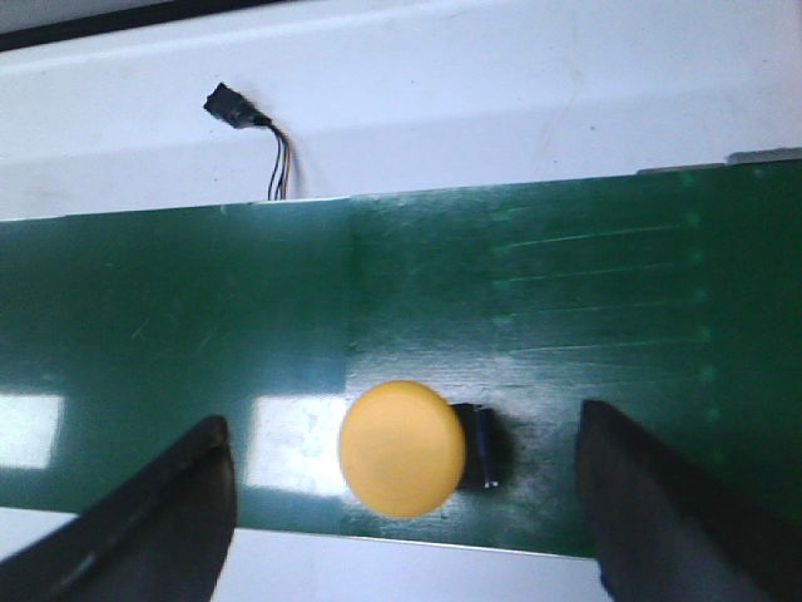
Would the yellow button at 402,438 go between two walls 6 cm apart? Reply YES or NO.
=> YES
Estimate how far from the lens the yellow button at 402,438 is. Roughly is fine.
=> Roughly 7 in
